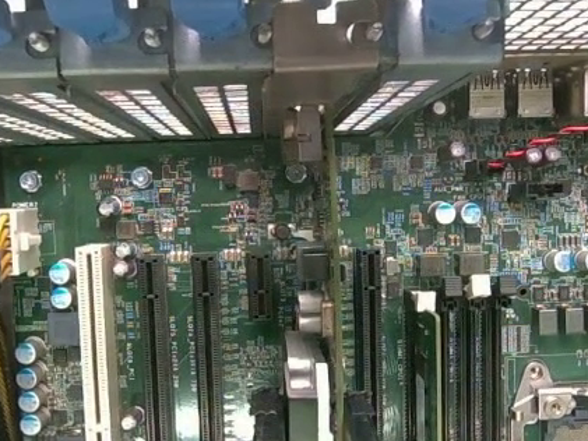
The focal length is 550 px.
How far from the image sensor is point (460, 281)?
0.649 ft

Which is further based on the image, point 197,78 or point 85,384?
point 85,384

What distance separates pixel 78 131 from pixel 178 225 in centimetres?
5.2

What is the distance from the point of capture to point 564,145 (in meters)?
0.216

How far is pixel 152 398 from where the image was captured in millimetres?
209

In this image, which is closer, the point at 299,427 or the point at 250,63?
the point at 250,63

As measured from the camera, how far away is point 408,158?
0.214m

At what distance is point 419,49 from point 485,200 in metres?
0.126

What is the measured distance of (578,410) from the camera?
21.9cm

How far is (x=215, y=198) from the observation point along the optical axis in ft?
0.689

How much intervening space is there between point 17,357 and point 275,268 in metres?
0.102

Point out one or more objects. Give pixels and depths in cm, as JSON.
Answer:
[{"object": "gpu", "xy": [306, 398], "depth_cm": 14.5}, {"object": "green motherboard", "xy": [183, 208], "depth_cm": 20.9}]

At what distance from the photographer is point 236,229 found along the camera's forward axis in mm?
211

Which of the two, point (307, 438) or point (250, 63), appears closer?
point (250, 63)

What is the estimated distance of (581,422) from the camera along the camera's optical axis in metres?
0.219

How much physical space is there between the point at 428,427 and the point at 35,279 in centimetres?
15.9

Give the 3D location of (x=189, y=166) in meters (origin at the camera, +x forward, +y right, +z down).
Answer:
(0.209, -0.040, -0.020)

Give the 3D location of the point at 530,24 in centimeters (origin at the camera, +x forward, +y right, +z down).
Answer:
(15.0, 6.4, -5.3)
